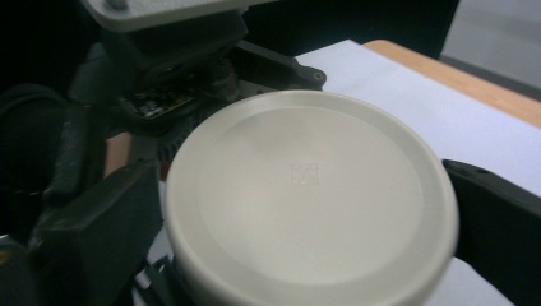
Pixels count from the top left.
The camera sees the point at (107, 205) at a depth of 62 millimeters.
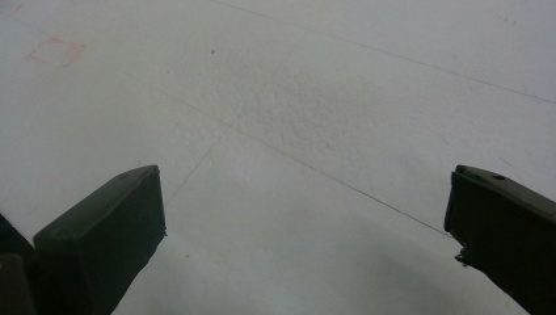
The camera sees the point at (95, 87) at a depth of 198 millimeters.
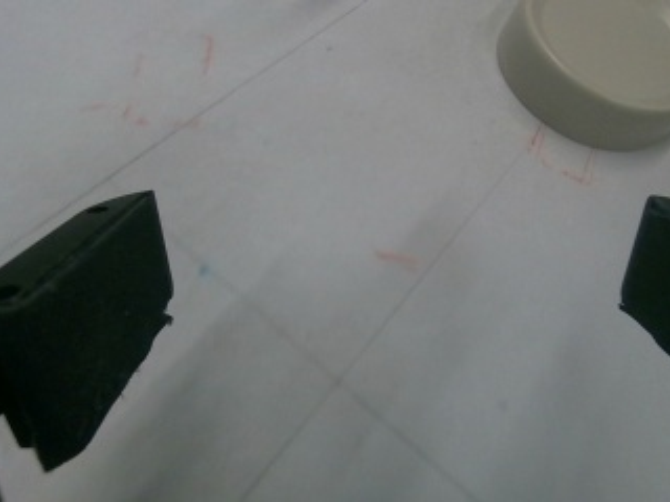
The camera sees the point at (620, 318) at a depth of 142 millimeters.
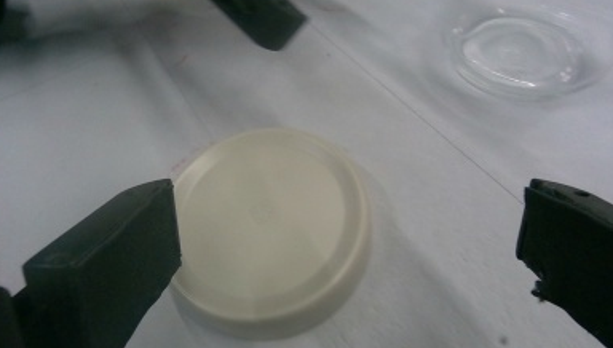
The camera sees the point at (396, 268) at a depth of 133 millimeters.
